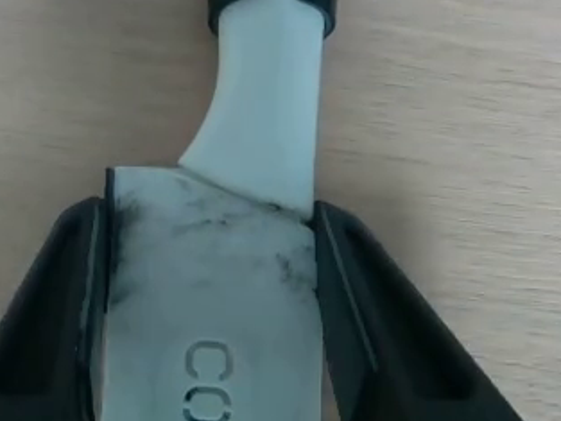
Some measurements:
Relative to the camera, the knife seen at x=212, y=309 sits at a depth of 0.119 m.
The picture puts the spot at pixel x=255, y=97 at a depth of 0.132 m.
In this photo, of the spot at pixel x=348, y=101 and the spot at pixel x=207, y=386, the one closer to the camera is the spot at pixel x=207, y=386.
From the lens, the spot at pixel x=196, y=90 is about 0.138 m away.
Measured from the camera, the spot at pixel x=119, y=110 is 0.134 m away.
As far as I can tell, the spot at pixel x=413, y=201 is 0.142 m from the camera.
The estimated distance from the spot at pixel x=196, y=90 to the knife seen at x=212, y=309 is 0.053 m.
